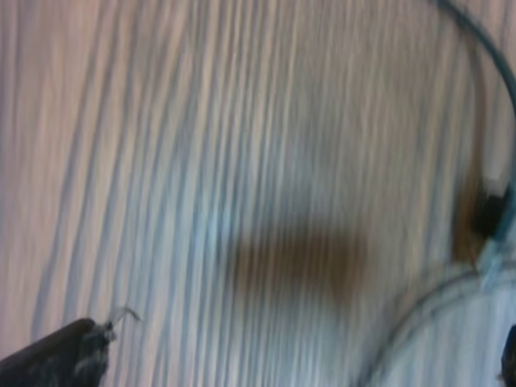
<question>Gripper-to-dark connector at (494, 212) alignment offset, please. Report lengths in m. Roughly is fine.</question>
<answer>Right 0.07 m, up 0.01 m.</answer>
<question>What is the forward (approach-axis) distance from the jaw tips to the dark connector at (494, 212)? Report lengths in m. Roughly is fine.</question>
<answer>0.06 m.</answer>
